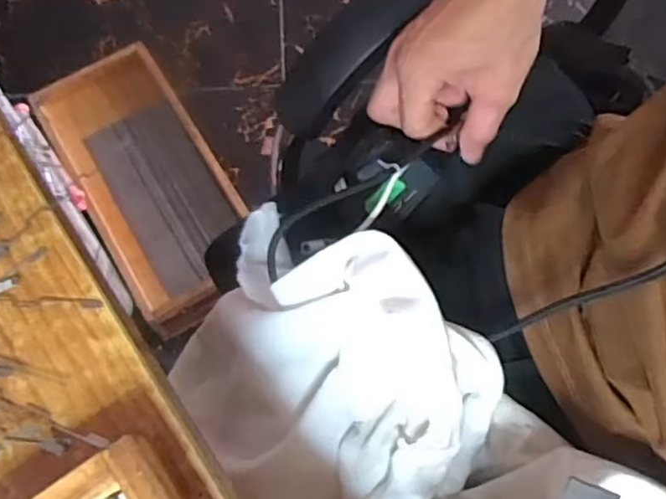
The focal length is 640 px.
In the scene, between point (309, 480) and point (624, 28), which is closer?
point (309, 480)

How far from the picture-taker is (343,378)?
40.6 centimetres

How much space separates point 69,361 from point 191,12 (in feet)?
3.60

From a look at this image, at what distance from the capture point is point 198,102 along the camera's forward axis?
1140 millimetres

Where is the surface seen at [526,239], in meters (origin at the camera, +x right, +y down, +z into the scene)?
(0.133, -0.007, 0.442)

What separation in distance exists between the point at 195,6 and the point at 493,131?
96.2cm

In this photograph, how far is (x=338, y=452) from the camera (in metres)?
0.41

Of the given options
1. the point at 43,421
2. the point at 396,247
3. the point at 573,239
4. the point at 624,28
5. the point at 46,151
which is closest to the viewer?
the point at 43,421

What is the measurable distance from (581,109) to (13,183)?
1.347ft

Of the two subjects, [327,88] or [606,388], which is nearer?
[606,388]

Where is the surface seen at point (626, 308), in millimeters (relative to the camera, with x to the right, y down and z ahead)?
(162, 33, 358)

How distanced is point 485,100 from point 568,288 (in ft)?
0.43

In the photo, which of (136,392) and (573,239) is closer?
(136,392)

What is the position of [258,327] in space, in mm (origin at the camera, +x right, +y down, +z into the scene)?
(-49, 51, 412)

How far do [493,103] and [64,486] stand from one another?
334mm

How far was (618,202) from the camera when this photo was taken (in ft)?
1.18

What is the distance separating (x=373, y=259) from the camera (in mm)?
377

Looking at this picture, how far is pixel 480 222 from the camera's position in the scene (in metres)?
0.48

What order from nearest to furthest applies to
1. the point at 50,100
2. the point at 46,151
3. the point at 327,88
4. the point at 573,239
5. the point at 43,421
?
the point at 43,421 < the point at 573,239 < the point at 327,88 < the point at 46,151 < the point at 50,100

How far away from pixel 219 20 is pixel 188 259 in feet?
1.81

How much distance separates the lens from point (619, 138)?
381 millimetres

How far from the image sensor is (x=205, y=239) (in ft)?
3.04

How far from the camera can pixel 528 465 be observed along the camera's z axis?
0.40 m
